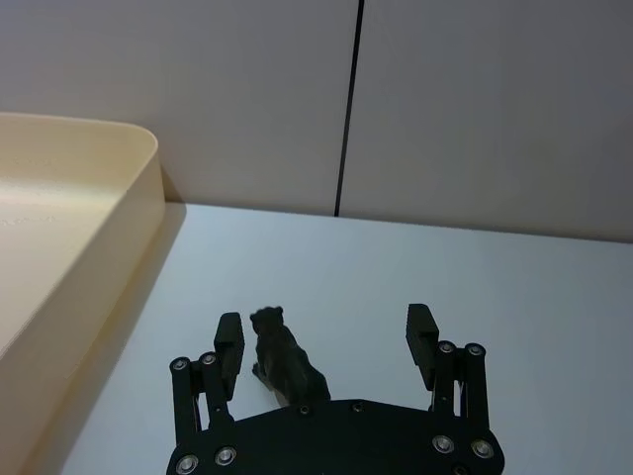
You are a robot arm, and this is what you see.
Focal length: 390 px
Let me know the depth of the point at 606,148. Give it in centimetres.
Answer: roughly 36.4cm
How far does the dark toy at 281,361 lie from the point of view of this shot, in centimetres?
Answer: roughly 20.7cm
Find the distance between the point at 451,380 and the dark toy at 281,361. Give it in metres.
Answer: roughly 0.096m
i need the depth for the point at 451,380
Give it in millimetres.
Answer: roughly 143mm
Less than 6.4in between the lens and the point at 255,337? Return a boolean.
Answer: false
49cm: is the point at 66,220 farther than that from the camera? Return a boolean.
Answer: false
